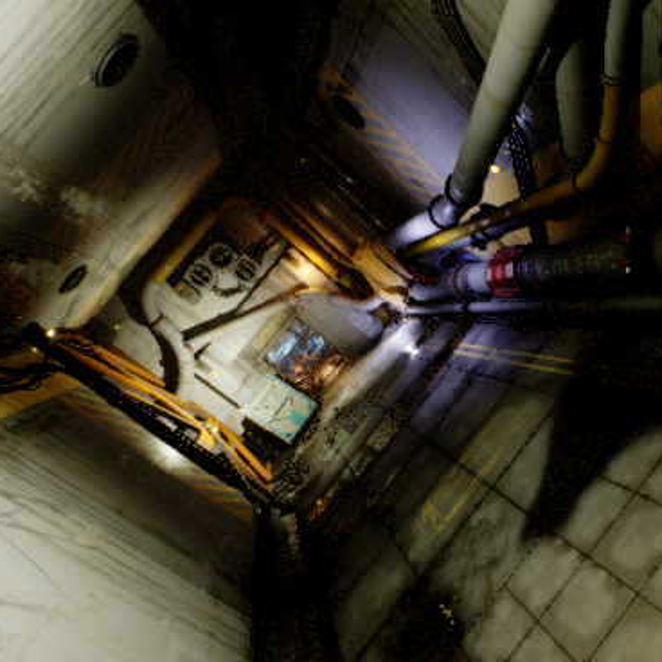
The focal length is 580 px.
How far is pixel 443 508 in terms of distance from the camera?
7720 mm

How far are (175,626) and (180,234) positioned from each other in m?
14.1

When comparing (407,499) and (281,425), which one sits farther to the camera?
(281,425)

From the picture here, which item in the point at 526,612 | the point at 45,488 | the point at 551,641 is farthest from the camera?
the point at 45,488

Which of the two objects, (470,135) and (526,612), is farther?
(470,135)

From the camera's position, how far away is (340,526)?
10541 millimetres

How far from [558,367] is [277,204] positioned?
45.7 feet

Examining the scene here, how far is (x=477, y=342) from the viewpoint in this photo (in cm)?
1128

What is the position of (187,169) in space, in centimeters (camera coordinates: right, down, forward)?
(-352, -405, 1645)

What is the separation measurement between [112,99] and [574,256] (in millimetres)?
7334

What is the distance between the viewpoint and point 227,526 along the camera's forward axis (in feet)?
36.4

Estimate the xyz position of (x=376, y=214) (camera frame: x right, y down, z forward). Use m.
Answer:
(1.51, -3.37, 17.76)

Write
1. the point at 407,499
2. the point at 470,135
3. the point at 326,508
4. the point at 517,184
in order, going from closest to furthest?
the point at 470,135 → the point at 407,499 → the point at 517,184 → the point at 326,508

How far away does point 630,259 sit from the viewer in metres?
6.37

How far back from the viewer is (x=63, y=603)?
6036mm

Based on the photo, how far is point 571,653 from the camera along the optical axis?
4.19m

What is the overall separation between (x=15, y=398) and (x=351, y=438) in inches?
272

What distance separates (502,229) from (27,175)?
24.0 ft

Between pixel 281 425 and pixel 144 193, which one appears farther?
pixel 281 425

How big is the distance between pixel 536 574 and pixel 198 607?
4.63m

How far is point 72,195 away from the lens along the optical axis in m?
11.2

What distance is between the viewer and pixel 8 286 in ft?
38.3

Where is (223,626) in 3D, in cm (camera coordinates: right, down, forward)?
(-139, 394, 753)
